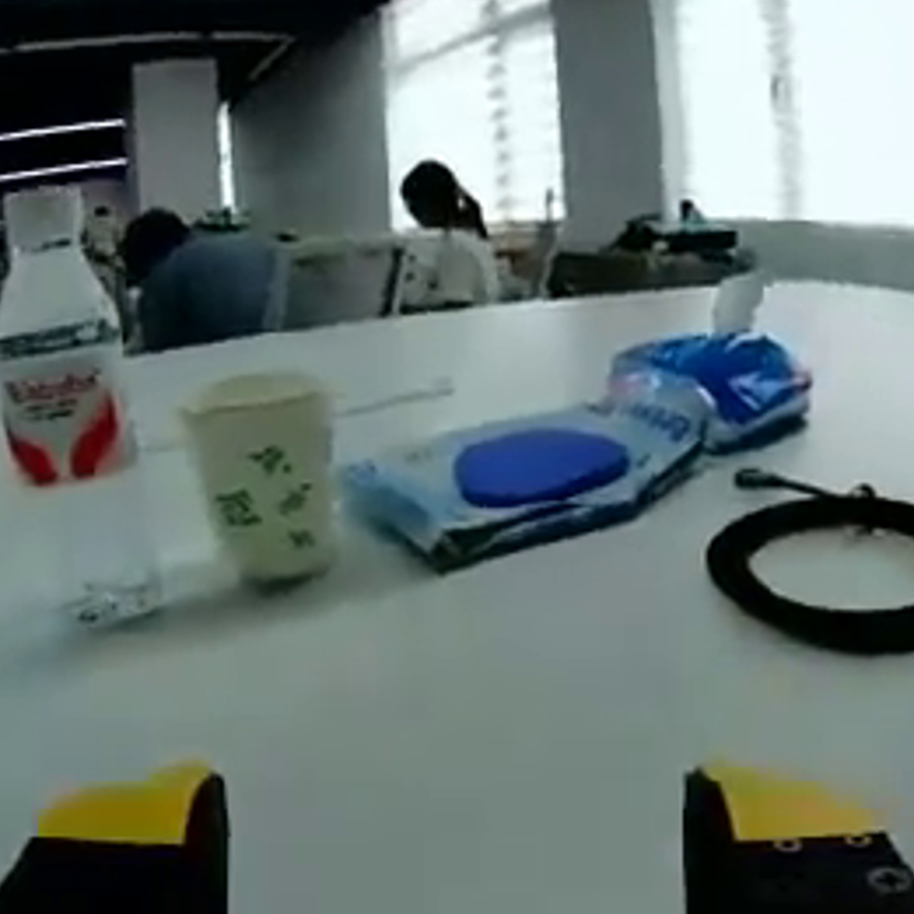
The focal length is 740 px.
> Suppose we store range-from-camera for the bottle @ (54, 344) and the blue tissue pack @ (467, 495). Which gets the maximum of the two ranges, the blue tissue pack or the bottle @ (54, 344)?
1. the bottle 2. the blue tissue pack
2
> Would an on-camera flash light the bottle @ (54, 344) less strongly than the blue tissue pack?
1. yes 2. no
2
> If the wrist rolled 180 degrees so the camera is upside down, would the paper cup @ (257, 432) show up to the right or left of the blue tissue pack?
1. right 2. left
1
> Starting from the middle of the photo, should the arm slide right or left to avoid the paper cup?
1. left 2. right
2
> If I stand where the camera is, which way do I move my hand to go from the blue tissue pack to the bottle @ (54, 344), left or right?
1. right 2. left
2
